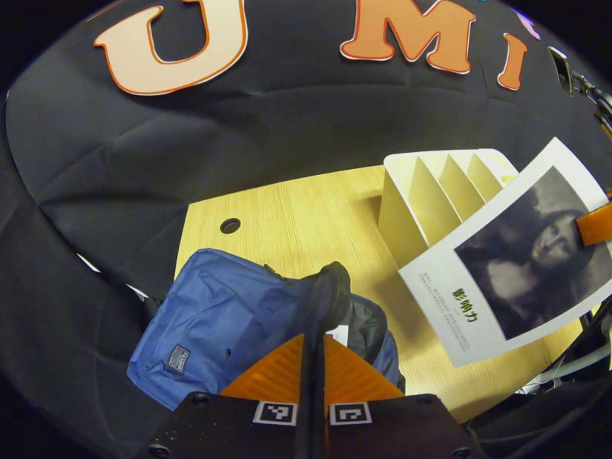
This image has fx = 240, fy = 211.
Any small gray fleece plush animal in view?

no

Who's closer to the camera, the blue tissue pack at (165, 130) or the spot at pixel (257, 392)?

no blue tissue pack in view

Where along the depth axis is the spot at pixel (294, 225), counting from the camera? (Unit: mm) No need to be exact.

588

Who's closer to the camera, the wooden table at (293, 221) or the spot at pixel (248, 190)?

wooden table at (293, 221)

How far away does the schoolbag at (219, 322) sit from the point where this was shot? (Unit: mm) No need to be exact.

312

